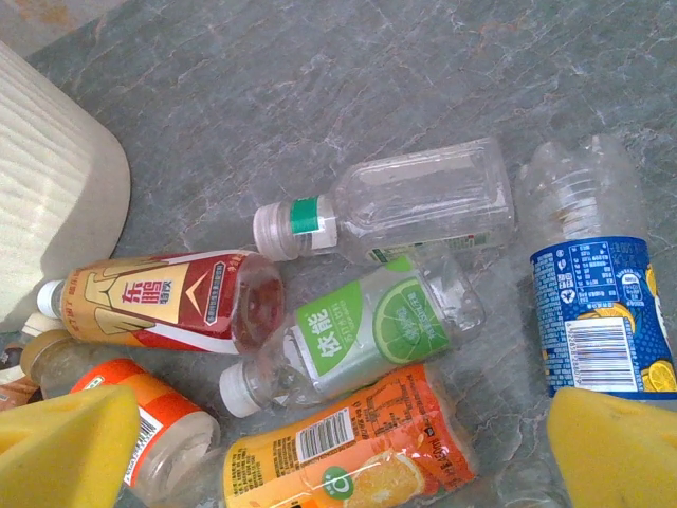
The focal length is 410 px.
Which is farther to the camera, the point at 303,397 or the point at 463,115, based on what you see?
the point at 463,115

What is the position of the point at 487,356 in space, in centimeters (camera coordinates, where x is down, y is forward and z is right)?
(6.6, 25.7, 9.0)

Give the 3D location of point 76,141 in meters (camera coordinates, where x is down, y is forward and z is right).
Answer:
(-0.082, 0.308, -0.200)

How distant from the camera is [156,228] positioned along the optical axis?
0.358 metres

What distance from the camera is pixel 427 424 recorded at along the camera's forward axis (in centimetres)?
20.0

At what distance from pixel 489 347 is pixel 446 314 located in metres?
0.061

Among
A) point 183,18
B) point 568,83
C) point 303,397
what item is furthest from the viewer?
point 183,18

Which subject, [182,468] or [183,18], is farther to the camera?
[183,18]

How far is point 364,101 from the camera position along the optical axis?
34.0 cm

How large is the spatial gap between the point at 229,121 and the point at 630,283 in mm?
327

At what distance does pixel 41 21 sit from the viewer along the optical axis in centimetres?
46.4

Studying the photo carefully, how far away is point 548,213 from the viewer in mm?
222

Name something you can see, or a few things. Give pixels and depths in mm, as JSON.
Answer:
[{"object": "green-labelled bottle", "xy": [360, 338], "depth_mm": 224}, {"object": "red-and-gold bottle", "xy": [159, 302], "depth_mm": 256}, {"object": "blue-labelled bottle", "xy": [597, 318], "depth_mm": 193}, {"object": "orange-labelled bottle", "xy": [350, 454], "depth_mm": 205}]

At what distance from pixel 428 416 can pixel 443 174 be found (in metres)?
0.131

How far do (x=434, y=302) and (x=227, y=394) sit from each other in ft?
0.443

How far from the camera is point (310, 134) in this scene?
34.4 centimetres

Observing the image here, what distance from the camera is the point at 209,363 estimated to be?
306 mm

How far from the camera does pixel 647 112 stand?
0.904 ft
